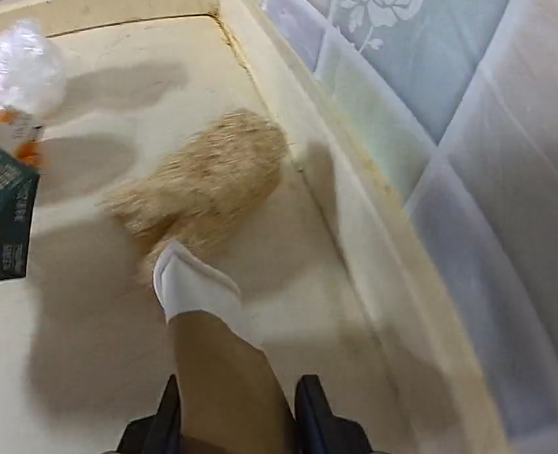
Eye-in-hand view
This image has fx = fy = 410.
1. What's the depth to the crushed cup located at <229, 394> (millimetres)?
The crushed cup located at <229, 394> sits about 90 mm away.
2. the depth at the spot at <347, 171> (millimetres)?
Somewhere near 176 mm.
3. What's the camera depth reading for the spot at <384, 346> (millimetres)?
The spot at <384, 346> sits about 164 mm away.
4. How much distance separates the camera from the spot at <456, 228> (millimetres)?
Looks like 130 mm.
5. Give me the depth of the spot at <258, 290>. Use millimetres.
Close to 177 mm.
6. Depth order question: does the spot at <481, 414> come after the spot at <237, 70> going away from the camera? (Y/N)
N
